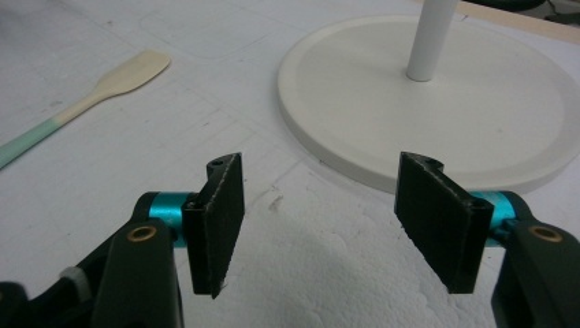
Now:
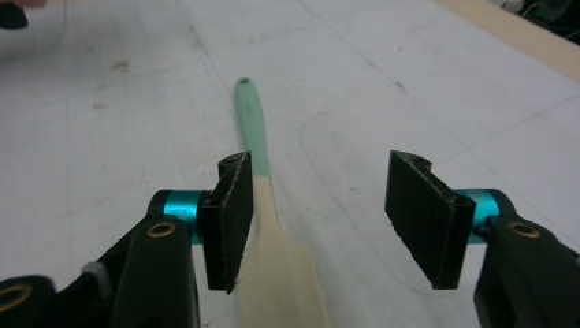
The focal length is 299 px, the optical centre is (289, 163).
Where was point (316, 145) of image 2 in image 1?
[149, 25]
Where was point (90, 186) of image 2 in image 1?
out of view
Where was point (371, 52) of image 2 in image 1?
out of view
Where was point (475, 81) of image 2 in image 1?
out of view
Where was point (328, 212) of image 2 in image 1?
[157, 45]
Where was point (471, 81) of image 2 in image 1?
out of view
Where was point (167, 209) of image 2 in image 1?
on the gripper
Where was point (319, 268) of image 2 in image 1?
[151, 63]
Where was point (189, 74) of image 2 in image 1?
[48, 13]
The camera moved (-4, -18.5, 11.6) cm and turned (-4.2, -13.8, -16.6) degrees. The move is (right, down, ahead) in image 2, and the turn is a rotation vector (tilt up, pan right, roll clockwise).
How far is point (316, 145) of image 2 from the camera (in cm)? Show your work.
In image 1: (149, 25)
Lens distortion: small
Corrected for the turn = (149, 25) rotated by (4.2, 13.8, 16.6) degrees = (270, -16)
Parallax in y = -16 - 145 = -161 px
Pixels from centre = -16 - 163 = -179 px
Depth = (focal length * move down - pixels from centre * move ahead) / parallax = (299 * (-18.5) - (-179) * 11.6) / (-161) = (-5531.5 - (-2076.4)) / (-161) = -3455.1 / (-161) = 21.5 cm
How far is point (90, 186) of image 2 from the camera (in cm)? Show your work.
In image 1: out of view, so can't triangulate
Depth ~ 19.6 cm
